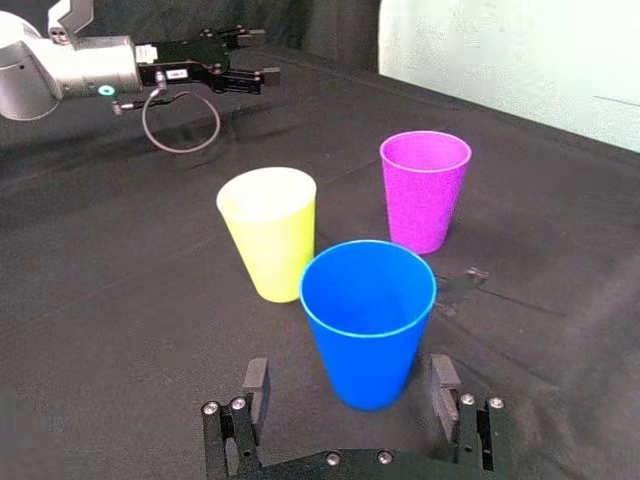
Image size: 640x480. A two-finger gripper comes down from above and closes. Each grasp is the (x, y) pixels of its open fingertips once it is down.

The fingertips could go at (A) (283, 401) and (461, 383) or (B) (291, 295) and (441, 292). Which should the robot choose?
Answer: B

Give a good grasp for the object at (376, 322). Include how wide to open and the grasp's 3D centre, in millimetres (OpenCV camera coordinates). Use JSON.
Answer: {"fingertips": [[284, 320], [450, 322]], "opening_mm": 88, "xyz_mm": [22, 40, 209]}

